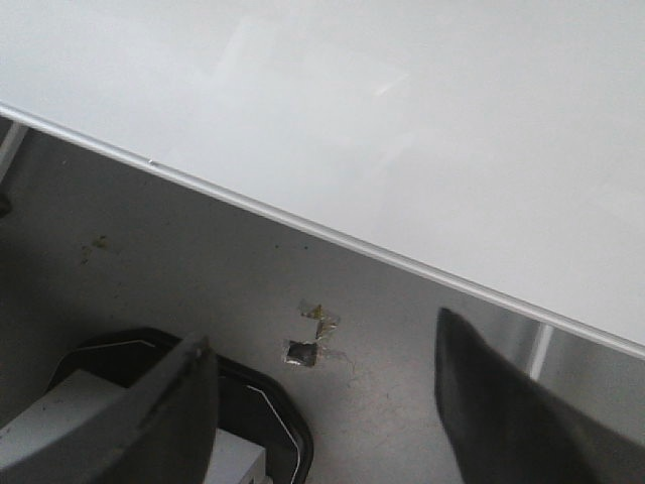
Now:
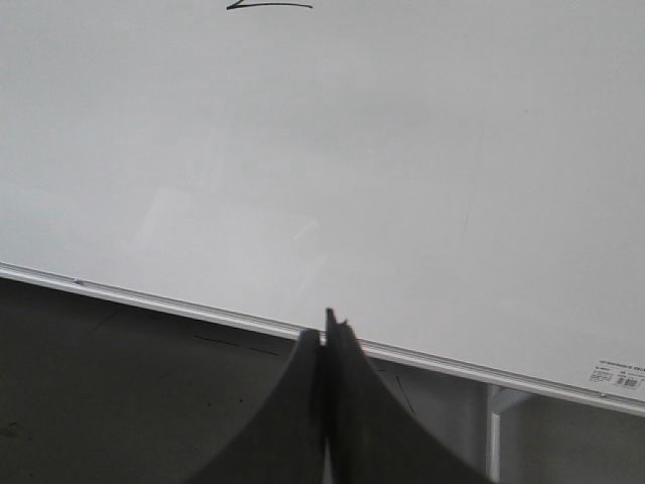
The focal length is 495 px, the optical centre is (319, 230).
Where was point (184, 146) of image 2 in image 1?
[270, 41]
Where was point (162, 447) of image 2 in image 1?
[232, 277]
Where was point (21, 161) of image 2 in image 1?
[88, 30]
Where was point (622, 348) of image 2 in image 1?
out of view
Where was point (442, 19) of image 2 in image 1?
out of view
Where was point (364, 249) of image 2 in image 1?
[465, 188]
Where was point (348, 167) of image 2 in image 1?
[468, 97]
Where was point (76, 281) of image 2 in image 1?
[151, 162]
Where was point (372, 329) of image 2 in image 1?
[454, 264]
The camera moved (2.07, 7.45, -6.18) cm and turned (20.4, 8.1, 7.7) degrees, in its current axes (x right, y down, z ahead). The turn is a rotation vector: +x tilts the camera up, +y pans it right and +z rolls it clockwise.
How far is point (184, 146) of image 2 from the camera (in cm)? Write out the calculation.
Match in image 1: (270, 41)
Lens distortion: small
With the camera's turn undone = (270, 41) rotated by (-20.4, -8.1, -7.7) degrees = (190, 236)
Shift in y = 236 − 146 = 90 px
Pixels from centre = 236 − 230 = 6 px
Depth = (focal length × move down − pixels from centre × move ahead) ÷ shift = (495 × 7.45 − 6 × (-6.18)) ÷ 90 = (3687.75 − (-37.08)) ÷ 90 = 3724.83 ÷ 90 = 41.4 cm
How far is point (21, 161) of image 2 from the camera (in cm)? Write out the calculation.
Match in image 1: (88, 30)
Lens distortion: small
With the camera's turn undone = (88, 30) rotated by (-20.4, -8.1, -7.7) degrees = (1, 245)
Shift in y = 245 − 161 = 84 px
Pixels from centre = 245 − 230 = 15 px
Depth = (focal length × move down − pixels from centre × move ahead) ÷ shift = (495 × 7.45 − 15 × (-6.18)) ÷ 84 = (3687.75 − (-92.7)) ÷ 84 = 3780.45 ÷ 84 = 45.0 cm
